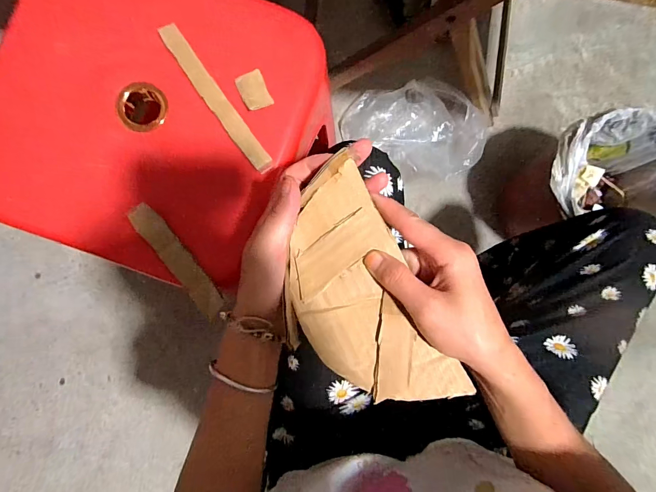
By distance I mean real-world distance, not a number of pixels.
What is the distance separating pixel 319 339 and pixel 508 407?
145 millimetres

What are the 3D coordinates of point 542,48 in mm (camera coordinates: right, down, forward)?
(555, -512, 929)

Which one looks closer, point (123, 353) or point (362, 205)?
point (362, 205)

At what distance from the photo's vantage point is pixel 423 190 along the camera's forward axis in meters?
0.84

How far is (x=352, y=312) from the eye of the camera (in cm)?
26.9

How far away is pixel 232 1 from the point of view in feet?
1.15

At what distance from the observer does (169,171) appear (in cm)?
34.2

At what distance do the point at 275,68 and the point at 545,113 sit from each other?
0.80 m

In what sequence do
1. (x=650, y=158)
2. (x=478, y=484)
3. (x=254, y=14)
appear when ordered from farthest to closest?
(x=650, y=158), (x=254, y=14), (x=478, y=484)

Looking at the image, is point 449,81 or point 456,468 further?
point 449,81

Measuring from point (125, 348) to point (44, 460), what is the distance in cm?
29.1

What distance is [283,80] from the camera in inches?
14.13

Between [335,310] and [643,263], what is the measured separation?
40.1 cm

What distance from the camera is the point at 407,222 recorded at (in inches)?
10.13

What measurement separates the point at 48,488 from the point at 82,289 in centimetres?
43.6

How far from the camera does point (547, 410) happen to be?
0.833 feet

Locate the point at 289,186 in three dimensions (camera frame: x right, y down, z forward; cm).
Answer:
(-2.7, -4.1, 24.8)

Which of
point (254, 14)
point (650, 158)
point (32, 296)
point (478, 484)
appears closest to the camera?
point (478, 484)

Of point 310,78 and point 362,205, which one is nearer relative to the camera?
point 362,205

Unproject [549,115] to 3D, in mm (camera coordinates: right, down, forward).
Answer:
(550, -323, 891)

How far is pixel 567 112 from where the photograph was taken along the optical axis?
900 millimetres

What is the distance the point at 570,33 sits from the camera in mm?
923

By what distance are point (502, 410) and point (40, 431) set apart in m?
0.94
